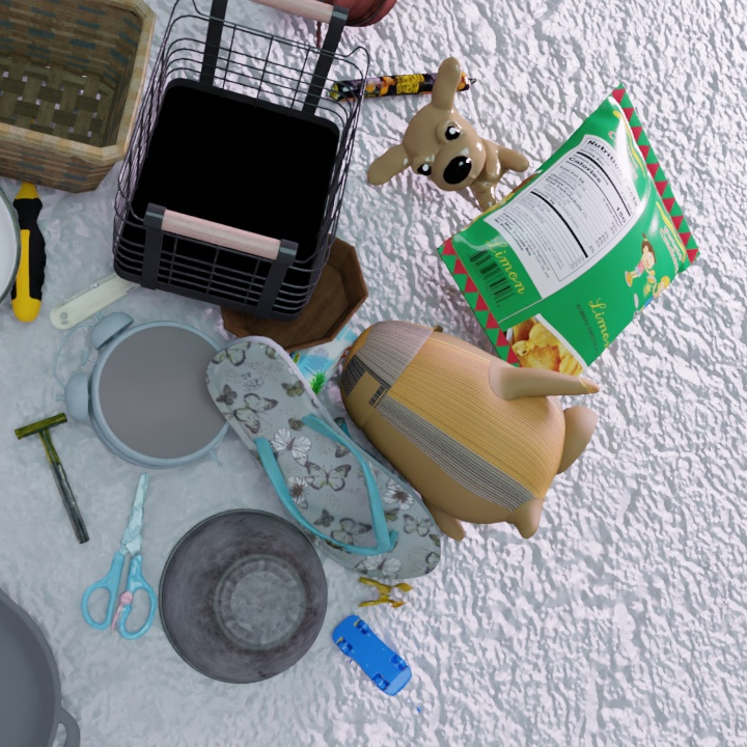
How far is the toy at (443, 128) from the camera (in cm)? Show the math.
Edges: (455, 57), (368, 183)
Physical span across the view: about 13.8 cm
Span in the image = sqrt((455 - 368)^2 + (183 - 57)^2) = 153 px
Focal length: about 950 px
Depth = focal length * physical span / span in the image = 950 * 13.8 / 153 = 85.7 cm
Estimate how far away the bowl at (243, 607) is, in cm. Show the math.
Edges: (243, 509), (243, 683)
Physical span across the view: about 14.2 cm
Span in the image = 683 - 509 = 174 px
Depth = focal length * physical span / span in the image = 950 * 14.2 / 174 = 77.5 cm
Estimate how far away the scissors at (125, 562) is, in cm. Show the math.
Edges: (149, 479), (83, 616)
Physical span across the view: about 12.6 cm
Span in the image = sqrt((149 - 83)^2 + (616 - 479)^2) = 152 px
Depth = focal length * physical span / span in the image = 950 * 12.6 / 152 = 78.8 cm
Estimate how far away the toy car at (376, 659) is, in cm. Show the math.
Edges: (339, 622), (405, 687)
Physical span across the view: about 8.0 cm
Span in the image = sqrt((405 - 339)^2 + (687 - 622)^2) = 93 px
Depth = focal length * physical span / span in the image = 950 * 8.0 / 93 = 81.7 cm
